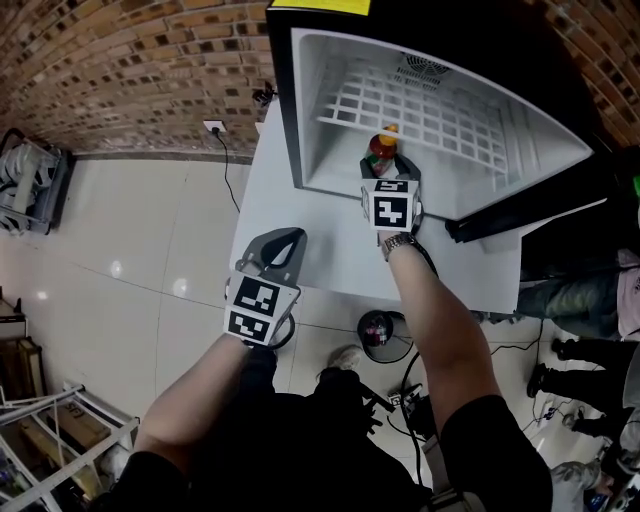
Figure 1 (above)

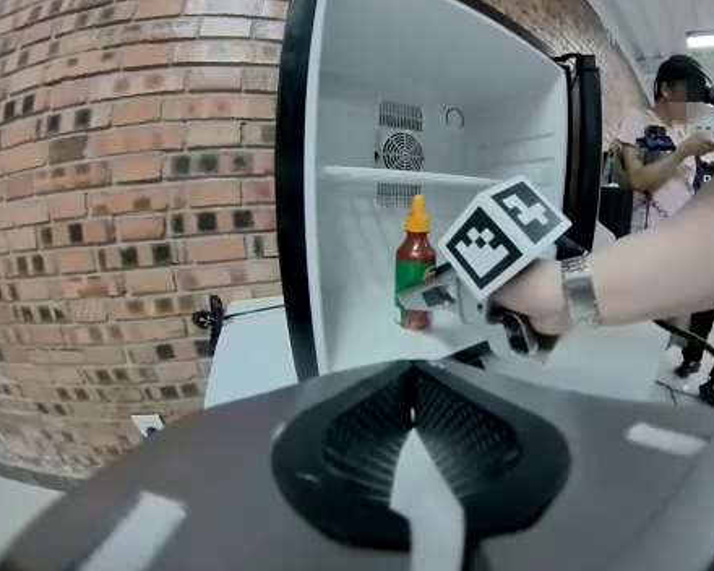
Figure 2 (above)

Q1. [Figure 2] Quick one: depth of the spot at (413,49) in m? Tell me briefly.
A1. Roughly 0.230 m.

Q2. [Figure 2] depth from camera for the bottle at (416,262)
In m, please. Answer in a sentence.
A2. The depth is 0.295 m.

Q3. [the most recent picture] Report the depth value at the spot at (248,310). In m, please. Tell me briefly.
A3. 0.521 m.

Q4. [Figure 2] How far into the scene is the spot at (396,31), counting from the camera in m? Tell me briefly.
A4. Roughly 0.197 m from the viewpoint.

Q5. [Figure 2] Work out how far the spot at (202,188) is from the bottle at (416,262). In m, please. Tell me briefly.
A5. About 0.465 m, straight-line.

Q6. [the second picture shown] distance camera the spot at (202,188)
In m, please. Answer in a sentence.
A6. It's 0.461 m away.

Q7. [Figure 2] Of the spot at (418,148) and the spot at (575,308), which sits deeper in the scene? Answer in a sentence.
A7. The spot at (418,148) sits farther back.

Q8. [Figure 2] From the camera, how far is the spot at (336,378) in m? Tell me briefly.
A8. About 0.079 m.

